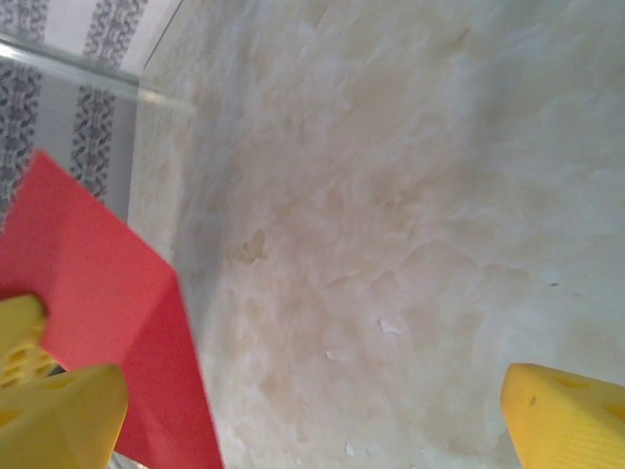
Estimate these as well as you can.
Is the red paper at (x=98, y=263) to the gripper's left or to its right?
left
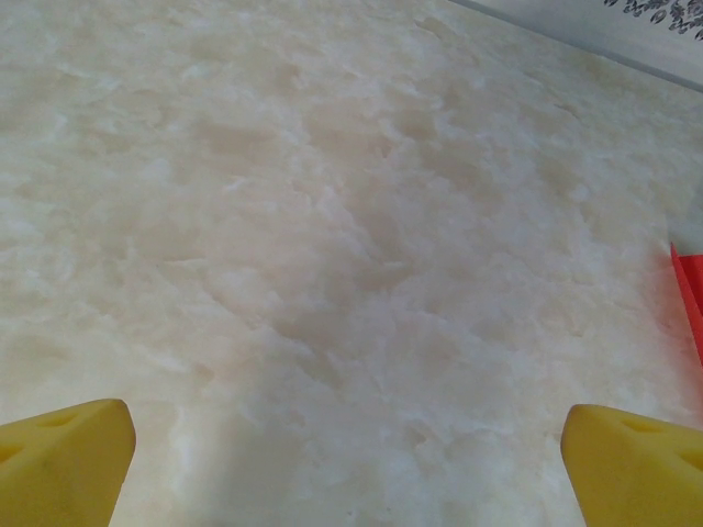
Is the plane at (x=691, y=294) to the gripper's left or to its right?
right
